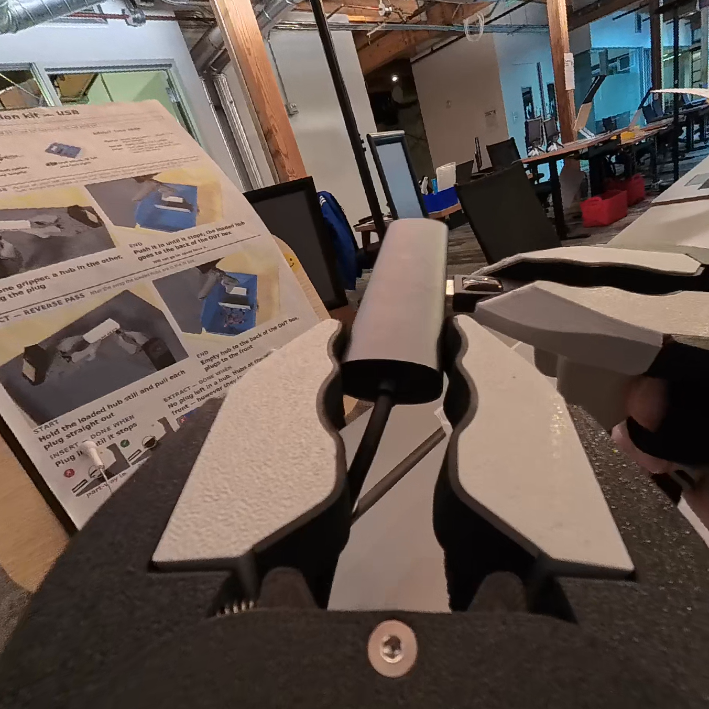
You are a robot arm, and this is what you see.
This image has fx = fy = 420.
Of the surface at column 657, row 568 and the surface at column 408, row 235, the one nearer the lens is the surface at column 657, row 568.
The photo places the surface at column 520, row 250 at a depth of 145.6cm.
Between the surface at column 42, row 47 and the surface at column 88, row 119, the greater distance from the camera belongs to the surface at column 42, row 47.
